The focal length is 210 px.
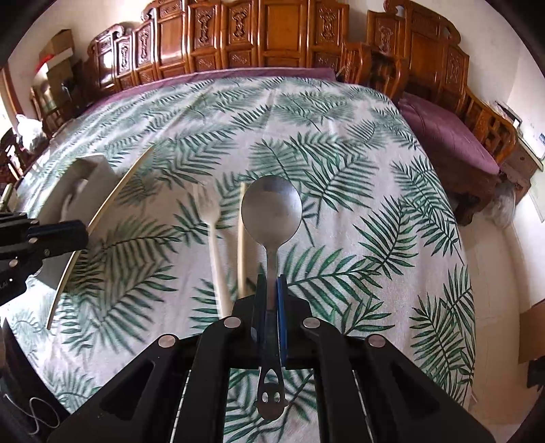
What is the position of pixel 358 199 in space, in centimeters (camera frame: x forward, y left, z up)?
(23.4, -10.4, 3.7)

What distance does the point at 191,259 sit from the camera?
0.645 ft

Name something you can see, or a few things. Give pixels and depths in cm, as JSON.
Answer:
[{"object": "metal spoon", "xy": [271, 208], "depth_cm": 14.4}]

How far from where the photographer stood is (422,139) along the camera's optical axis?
1.802 feet

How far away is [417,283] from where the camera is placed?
17.5 centimetres

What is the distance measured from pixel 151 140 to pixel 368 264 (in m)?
0.403

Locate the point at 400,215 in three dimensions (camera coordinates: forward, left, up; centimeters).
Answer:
(22.1, -15.7, 1.8)

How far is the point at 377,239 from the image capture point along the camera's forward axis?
0.203m

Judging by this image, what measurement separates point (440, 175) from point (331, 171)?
708 mm

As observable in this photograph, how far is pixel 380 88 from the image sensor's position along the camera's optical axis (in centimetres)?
58.7

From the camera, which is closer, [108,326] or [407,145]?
[108,326]

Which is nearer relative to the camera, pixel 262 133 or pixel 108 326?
pixel 108 326

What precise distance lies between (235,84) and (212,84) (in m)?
0.077

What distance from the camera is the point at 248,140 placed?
0.299 metres

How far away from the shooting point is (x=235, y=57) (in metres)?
0.892

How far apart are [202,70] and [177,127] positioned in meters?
1.033

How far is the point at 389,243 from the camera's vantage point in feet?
0.657

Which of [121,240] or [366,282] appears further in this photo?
[121,240]
